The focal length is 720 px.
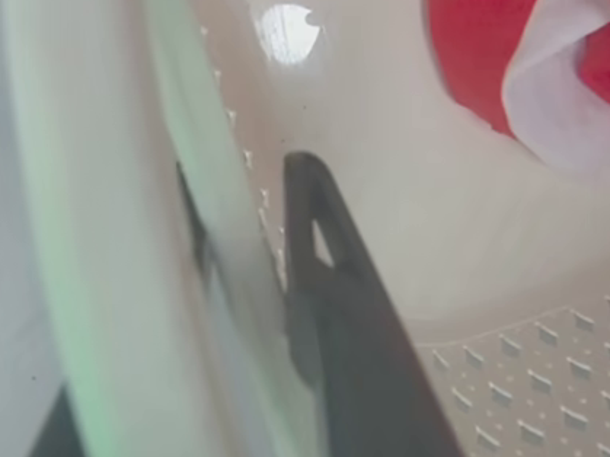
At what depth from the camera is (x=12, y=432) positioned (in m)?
0.250

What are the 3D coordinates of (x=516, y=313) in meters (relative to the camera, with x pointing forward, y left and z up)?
(0.260, -0.074, -0.029)

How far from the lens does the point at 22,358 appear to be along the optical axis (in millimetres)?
244

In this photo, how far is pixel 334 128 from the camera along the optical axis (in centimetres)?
23.6

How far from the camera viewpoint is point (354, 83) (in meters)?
0.234

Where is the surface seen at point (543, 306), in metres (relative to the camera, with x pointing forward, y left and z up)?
(0.259, -0.083, -0.026)

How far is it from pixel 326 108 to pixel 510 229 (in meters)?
0.080

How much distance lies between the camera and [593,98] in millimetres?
232

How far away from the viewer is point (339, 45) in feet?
0.752

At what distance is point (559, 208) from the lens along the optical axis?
0.259 metres

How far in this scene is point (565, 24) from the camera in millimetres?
201

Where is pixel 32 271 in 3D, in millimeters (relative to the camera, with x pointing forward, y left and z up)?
(238, 91, -14)

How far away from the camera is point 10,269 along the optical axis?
0.236m
